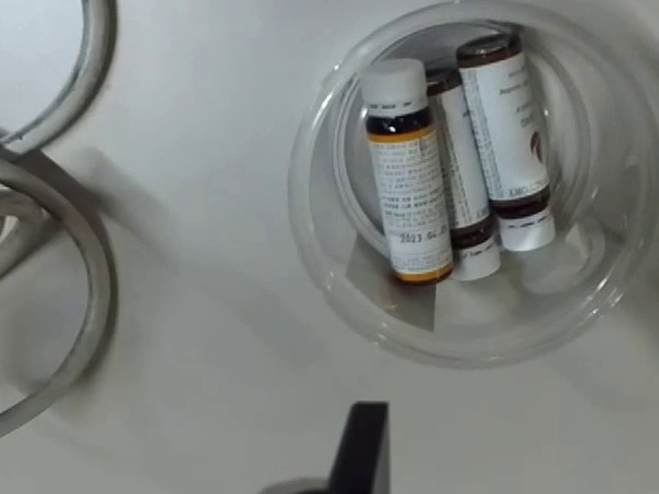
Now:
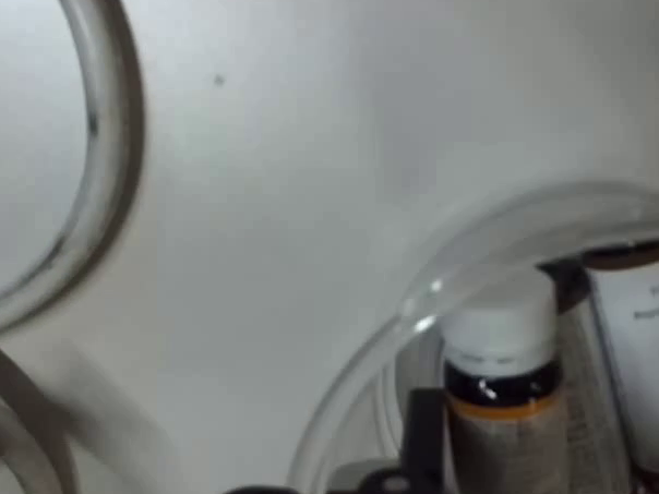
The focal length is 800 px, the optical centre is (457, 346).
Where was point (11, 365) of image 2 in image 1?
[57, 168]
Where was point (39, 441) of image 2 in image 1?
[84, 215]
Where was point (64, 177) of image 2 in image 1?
[71, 32]
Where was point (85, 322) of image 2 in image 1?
[99, 129]
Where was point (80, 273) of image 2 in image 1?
[91, 96]
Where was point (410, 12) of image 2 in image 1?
out of view
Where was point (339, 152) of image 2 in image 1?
out of view
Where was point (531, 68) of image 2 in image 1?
out of view
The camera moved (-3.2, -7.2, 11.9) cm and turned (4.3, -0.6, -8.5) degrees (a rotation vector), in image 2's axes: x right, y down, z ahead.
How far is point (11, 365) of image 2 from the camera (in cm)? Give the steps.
Same point in image 1: (57, 168)
Lens distortion: small
Without the rotation = (57, 168) rotated by (-4.3, 0.6, 8.5) degrees = (99, 176)
Shift in y = 176 − 365 = -189 px
Pixels from centre = 176 − 346 = -170 px
Depth = (focal length × move down − pixels from centre × move ahead) / shift = (800 × (-7.2) − (-170) × 11.9) / (-189) = (-5760 − (-2023)) / (-189) = -3737 / (-189) = 19.8 cm
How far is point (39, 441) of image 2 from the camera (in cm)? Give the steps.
Same point in image 1: (84, 215)
Lens distortion: small
Without the rotation = (84, 215) rotated by (-4.3, 0.6, 8.5) degrees = (117, 224)
Shift in y = 224 − 441 = -217 px
Pixels from centre = 224 − 346 = -122 px
Depth = (focal length × move down − pixels from centre × move ahead) / shift = (800 × (-7.2) − (-122) × 11.9) / (-217) = (-5760 − (-1451.8)) / (-217) = -4308.2 / (-217) = 19.9 cm
